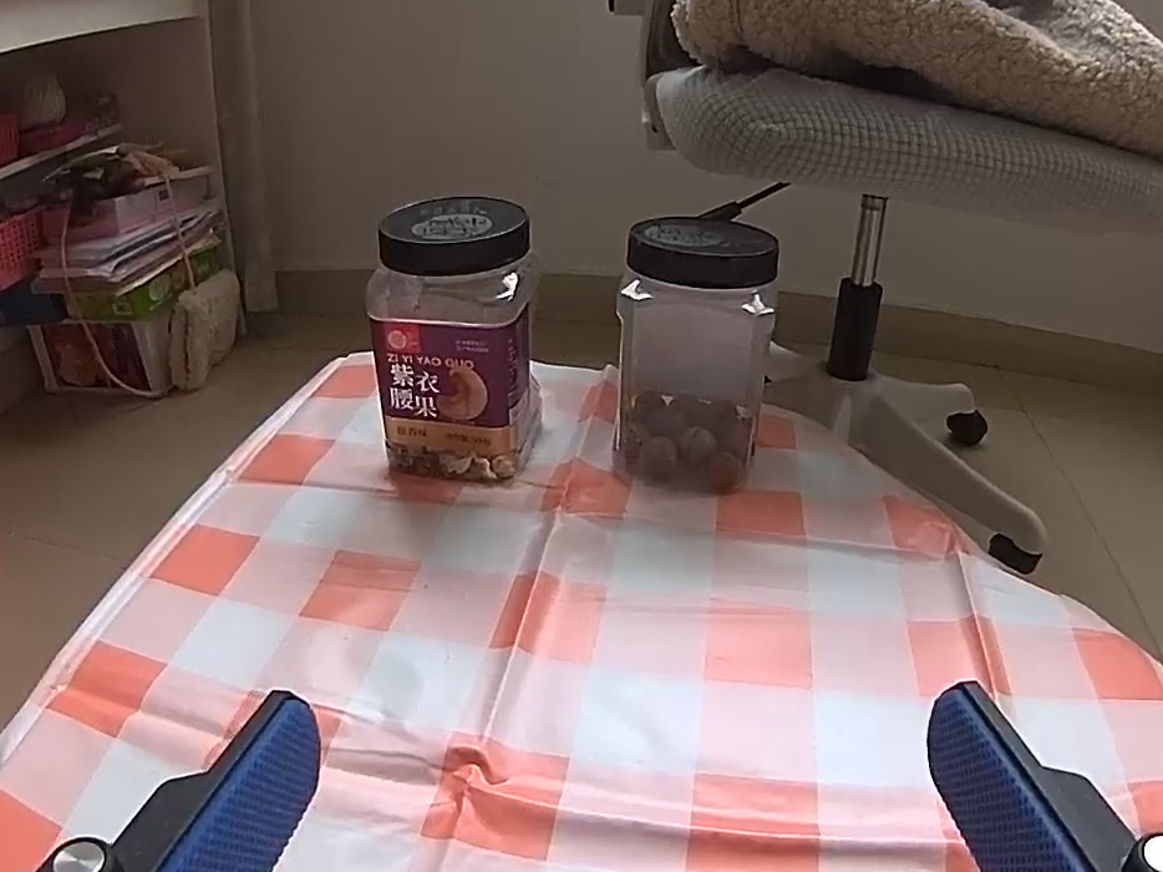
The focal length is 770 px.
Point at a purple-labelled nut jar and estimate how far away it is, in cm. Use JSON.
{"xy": [457, 339], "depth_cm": 44.2}
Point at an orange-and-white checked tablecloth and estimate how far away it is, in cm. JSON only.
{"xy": [641, 659], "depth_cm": 38.2}
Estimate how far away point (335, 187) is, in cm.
128.4
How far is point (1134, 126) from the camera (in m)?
0.482
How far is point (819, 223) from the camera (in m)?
1.271
